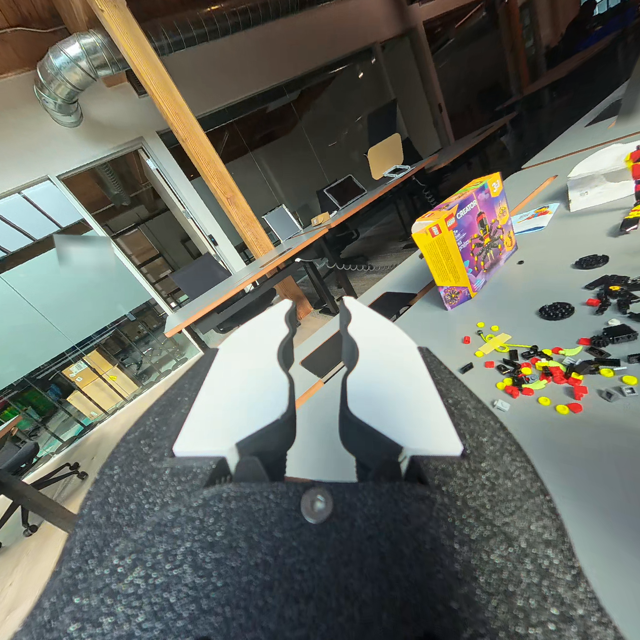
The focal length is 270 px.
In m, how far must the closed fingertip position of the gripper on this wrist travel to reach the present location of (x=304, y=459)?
0.253

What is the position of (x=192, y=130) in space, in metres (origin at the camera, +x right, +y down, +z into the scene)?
(-1.007, -1.492, 2.114)

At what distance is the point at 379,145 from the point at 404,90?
12.924 ft

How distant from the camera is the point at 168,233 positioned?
361.7 centimetres

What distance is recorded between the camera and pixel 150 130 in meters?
3.056

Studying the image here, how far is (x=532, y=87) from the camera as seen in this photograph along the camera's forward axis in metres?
3.402

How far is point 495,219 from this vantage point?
434 millimetres

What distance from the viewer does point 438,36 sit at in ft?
15.937

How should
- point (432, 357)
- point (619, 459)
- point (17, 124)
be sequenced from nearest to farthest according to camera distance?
1. point (432, 357)
2. point (619, 459)
3. point (17, 124)

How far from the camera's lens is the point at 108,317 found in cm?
314.6

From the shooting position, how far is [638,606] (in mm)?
138

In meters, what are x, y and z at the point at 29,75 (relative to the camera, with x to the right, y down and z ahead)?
(-2.777, -2.340, 2.570)

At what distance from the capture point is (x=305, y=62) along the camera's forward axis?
12.489 ft

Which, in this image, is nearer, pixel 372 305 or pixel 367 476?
pixel 367 476

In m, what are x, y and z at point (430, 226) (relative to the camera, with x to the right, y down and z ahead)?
(0.159, -0.135, 0.387)

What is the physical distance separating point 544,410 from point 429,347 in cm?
15.4

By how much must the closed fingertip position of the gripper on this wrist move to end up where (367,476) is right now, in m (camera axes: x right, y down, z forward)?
(0.047, 0.163, 0.119)

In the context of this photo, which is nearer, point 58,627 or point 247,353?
point 58,627

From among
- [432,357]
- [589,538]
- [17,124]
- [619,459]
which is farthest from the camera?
[17,124]

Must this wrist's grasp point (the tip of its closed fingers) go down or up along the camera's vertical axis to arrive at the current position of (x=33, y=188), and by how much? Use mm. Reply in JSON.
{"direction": "up", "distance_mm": 1331}

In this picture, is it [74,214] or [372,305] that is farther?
[74,214]

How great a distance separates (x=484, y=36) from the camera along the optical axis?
460.0 centimetres

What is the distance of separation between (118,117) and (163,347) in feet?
8.952

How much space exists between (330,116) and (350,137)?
17.09 inches

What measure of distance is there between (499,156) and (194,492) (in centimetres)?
476.3

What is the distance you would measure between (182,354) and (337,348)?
13.084 ft

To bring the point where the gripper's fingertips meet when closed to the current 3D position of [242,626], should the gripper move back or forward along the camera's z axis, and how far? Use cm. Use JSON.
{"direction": "back", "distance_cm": 10.7}
